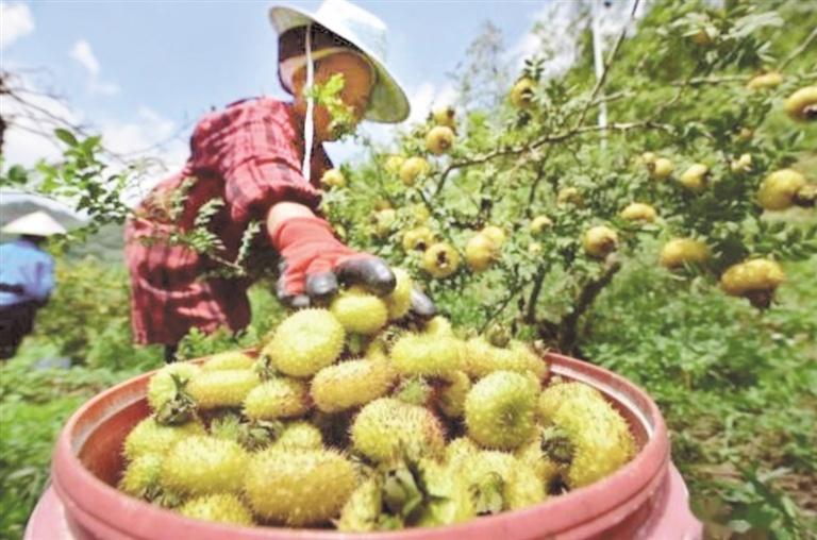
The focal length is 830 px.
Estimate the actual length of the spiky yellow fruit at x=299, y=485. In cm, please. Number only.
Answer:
4.4
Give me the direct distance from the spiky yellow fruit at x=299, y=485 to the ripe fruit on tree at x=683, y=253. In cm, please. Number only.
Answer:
33.3
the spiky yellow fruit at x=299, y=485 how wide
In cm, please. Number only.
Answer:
3.1
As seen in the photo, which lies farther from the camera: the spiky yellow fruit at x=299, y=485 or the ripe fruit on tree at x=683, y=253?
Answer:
ripe fruit on tree
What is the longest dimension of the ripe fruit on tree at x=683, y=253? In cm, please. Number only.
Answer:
3.2
